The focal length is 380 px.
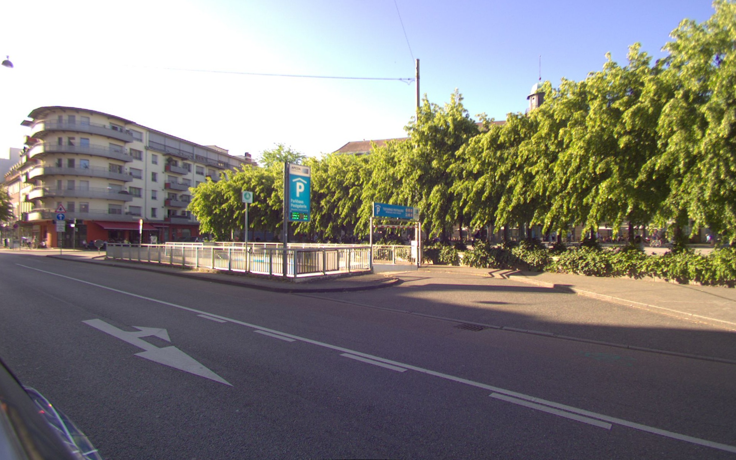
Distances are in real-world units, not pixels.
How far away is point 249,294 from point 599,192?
11.9m

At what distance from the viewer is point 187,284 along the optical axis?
13.1m

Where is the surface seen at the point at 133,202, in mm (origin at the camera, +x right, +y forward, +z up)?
(-34518, 57722, 3848)

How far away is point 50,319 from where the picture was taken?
23.0 ft

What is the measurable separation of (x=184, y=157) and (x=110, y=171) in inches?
584

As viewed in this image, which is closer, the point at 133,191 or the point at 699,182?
the point at 699,182

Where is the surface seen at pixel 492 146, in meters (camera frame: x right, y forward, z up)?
(5.67, 16.69, 3.50)

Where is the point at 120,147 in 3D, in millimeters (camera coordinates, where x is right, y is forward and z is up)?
(-35173, 55592, 11563)

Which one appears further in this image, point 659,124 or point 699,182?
point 659,124

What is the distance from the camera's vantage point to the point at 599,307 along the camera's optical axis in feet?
28.5

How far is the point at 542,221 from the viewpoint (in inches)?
575

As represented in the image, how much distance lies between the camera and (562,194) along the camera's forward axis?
1385 centimetres

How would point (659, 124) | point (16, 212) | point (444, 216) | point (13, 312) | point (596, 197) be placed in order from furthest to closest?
point (16, 212), point (444, 216), point (596, 197), point (659, 124), point (13, 312)

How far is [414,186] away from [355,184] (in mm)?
7004

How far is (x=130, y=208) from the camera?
189ft

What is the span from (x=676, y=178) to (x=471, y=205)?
274 inches

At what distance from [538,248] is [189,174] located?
219 feet

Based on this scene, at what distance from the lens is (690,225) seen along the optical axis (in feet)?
36.6

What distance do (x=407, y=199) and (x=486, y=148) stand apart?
18.9 ft

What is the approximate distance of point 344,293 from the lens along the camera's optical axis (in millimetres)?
10948

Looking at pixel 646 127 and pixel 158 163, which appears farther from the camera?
pixel 158 163

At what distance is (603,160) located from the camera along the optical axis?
1326cm

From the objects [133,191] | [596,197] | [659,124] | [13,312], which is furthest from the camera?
[133,191]
